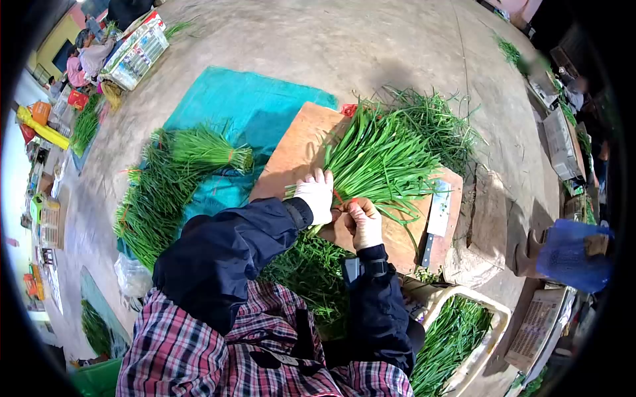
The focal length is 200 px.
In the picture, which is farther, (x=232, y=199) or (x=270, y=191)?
(x=232, y=199)

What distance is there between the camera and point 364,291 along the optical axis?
1.082 ft

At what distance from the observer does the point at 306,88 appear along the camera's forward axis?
979 millimetres

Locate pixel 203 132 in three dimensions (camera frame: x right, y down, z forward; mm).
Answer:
(-536, -267, 871)

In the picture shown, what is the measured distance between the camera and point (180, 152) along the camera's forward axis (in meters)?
0.808

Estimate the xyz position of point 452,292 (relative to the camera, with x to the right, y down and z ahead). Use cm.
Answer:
(38.0, 28.6, 40.0)

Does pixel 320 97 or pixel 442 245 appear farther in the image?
pixel 320 97

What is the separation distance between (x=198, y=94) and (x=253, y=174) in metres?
0.661

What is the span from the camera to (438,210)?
0.522m

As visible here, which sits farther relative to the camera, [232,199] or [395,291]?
[232,199]

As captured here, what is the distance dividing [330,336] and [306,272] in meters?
0.338

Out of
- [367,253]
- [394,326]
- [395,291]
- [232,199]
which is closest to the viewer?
[394,326]

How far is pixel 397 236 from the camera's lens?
0.511 meters

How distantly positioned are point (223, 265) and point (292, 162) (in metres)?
0.404

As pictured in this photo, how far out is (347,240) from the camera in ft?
1.702

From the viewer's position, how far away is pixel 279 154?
0.569 meters

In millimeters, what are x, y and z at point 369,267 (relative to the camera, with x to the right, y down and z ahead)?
(109, 154, 358)

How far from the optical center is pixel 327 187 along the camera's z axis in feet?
1.503

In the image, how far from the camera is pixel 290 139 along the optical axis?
58.0 cm

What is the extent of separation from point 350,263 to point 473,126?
1.225 meters

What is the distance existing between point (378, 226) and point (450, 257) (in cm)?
65.3

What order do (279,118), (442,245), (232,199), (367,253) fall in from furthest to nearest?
(279,118), (232,199), (442,245), (367,253)

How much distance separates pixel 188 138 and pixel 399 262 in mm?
1003
